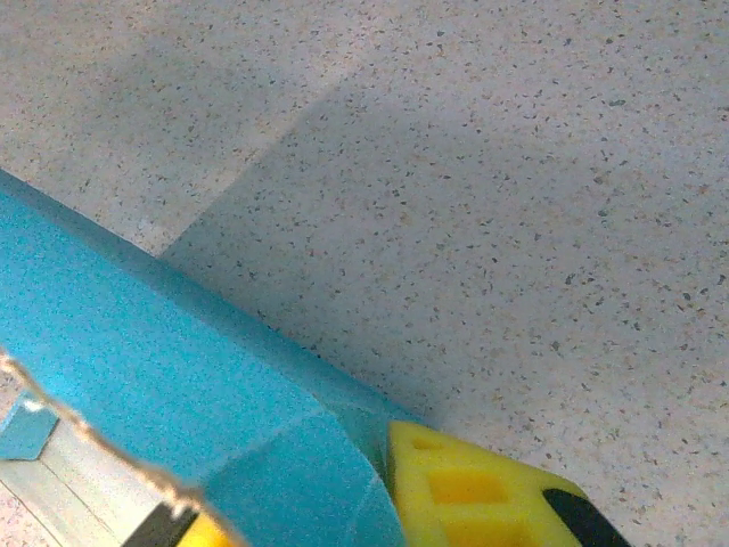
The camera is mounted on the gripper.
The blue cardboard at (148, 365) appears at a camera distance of 56 millimetres.
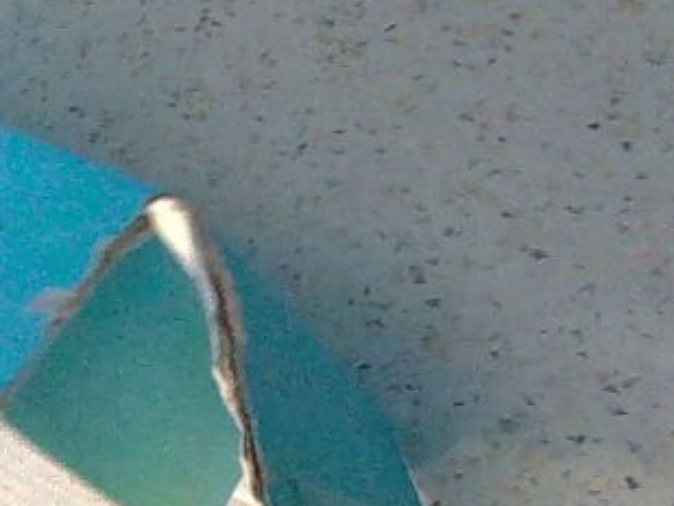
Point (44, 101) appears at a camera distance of 245 millimetres.
